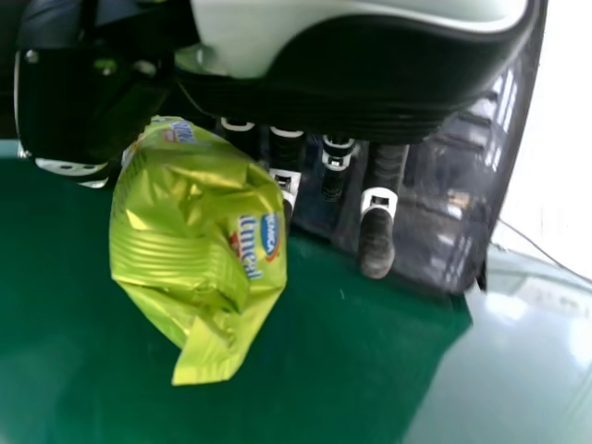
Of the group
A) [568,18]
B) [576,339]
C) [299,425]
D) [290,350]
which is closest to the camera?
[299,425]

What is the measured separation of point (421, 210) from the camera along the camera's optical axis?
209 mm

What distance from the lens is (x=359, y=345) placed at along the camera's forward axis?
0.470 feet

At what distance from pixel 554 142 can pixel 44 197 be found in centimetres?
71.0

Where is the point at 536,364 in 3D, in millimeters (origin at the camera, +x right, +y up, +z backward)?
(128, -93, -149)

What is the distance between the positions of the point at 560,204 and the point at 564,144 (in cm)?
11.2

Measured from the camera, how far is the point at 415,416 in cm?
10.4

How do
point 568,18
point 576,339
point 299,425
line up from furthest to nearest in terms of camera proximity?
point 568,18, point 576,339, point 299,425

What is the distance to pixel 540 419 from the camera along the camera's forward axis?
0.342 feet

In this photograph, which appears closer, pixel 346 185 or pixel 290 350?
pixel 290 350

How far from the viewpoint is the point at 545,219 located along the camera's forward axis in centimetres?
53.8

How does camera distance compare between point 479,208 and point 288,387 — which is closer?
point 288,387

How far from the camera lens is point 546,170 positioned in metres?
0.525

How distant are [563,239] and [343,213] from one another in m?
0.548

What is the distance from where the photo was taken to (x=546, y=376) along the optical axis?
139mm

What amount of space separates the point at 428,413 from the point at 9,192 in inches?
10.92

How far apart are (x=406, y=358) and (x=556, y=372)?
99 mm

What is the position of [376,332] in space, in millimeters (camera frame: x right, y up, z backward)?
(33, -65, -157)

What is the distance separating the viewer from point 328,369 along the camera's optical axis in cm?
12.2

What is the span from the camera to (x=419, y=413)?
0.106 meters

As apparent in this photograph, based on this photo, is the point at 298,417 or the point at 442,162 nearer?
the point at 298,417

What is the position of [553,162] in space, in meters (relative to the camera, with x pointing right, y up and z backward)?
(0.447, 0.069, -0.516)

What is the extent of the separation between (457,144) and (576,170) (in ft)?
1.628
